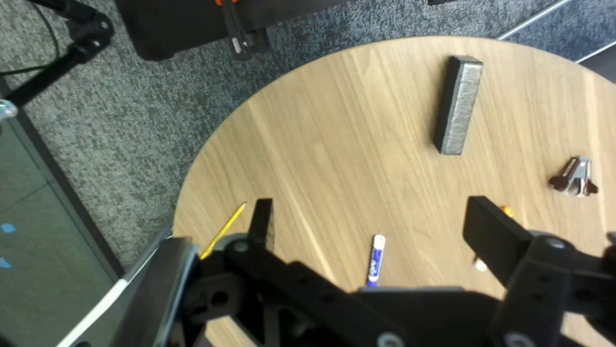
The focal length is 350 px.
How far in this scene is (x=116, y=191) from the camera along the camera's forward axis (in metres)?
1.633

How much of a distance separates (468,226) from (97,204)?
1.867m

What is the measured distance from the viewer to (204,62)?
130.2 centimetres

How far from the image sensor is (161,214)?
165.4 centimetres

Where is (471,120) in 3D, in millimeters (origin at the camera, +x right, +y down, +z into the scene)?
(244, -80, 530)

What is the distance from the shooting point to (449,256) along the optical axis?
0.643 metres

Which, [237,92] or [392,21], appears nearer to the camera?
[392,21]

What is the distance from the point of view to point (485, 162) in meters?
0.556

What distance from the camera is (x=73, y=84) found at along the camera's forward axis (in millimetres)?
1413

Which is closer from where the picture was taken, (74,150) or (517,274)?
(517,274)

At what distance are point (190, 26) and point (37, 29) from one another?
123.3 centimetres

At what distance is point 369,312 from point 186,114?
4.753ft

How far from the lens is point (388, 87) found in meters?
0.530

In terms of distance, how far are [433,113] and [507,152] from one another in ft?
0.428

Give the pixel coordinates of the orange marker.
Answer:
(506, 211)

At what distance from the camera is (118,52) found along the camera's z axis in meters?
1.332

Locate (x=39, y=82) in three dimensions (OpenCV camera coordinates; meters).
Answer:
(-0.285, -0.097, 0.373)

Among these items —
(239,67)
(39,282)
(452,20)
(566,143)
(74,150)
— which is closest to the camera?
(566,143)
